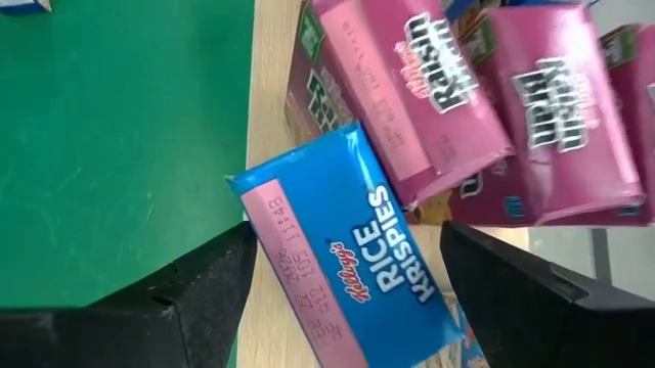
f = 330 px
Input: How far into the scene is the spot at pixel x=182, y=232, counting from the camera? Reply in plain English.
Output: Around 33.8 centimeters.
Input: Need depth of the spot at pixel x=242, y=144 from the camera. Reply in plain English.
Output: Roughly 35.9 centimeters.
Input: When you look at this photo, can you tell me which of the two, the spot at pixel x=360, y=232 or the spot at pixel x=140, y=93, is positioned farther away from the camera that took it? Reply in plain English.
Output: That's the spot at pixel x=140, y=93.
Input: For this image, determine the depth of the spot at pixel x=99, y=241. Reply in plain English.
Output: 32.5 centimeters.
Input: Guess how far the spot at pixel x=593, y=291 is from the lens. Reply in plain English.
Output: The camera is 6.2 centimeters from the spot at pixel x=593, y=291.
Input: Need depth of the spot at pixel x=538, y=166 from the camera. Reply in plain English.
Output: Maybe 10.3 centimeters.
